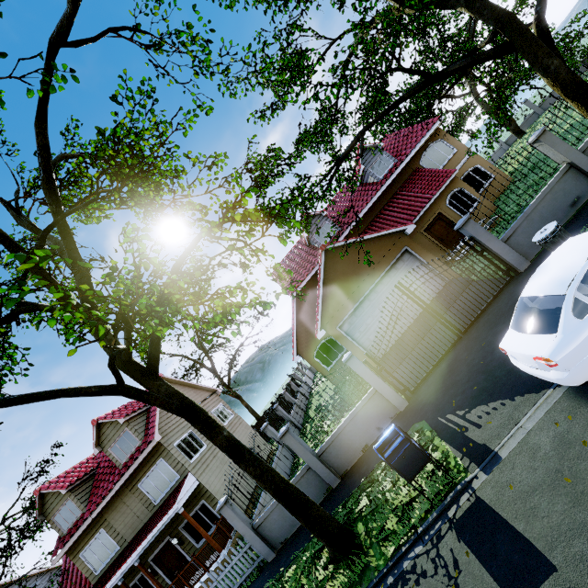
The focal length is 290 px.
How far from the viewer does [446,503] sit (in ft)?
18.2

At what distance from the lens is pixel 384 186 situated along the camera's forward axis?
19.6m

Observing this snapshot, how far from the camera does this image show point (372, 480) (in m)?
8.02

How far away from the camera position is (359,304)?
1430 centimetres

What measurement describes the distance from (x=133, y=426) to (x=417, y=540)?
14.9 m

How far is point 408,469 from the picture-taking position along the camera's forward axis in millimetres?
5871

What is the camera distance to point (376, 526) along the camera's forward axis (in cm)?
666

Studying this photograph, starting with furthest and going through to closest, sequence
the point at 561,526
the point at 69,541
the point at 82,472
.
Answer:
the point at 82,472, the point at 69,541, the point at 561,526

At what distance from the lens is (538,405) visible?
5.43 meters

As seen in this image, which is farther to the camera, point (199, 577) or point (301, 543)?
point (199, 577)

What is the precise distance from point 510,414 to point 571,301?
8.37 ft

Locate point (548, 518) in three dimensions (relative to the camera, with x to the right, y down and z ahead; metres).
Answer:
(3.44, 3.03, 3.96)

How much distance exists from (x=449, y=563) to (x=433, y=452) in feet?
7.86

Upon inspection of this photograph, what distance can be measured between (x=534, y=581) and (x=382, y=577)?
302cm

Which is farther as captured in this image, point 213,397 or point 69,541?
point 213,397

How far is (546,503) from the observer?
13.6 ft

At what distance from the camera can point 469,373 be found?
7836mm

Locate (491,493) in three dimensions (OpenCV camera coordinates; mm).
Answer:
(3330, 3361, 4945)

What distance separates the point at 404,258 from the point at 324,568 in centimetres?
1182

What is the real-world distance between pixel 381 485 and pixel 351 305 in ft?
26.3

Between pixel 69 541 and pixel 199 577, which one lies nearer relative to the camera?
pixel 199 577

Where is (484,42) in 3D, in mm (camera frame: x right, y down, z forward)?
(5385, -7098, 8305)

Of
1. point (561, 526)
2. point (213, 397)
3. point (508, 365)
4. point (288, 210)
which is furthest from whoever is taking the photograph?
point (213, 397)
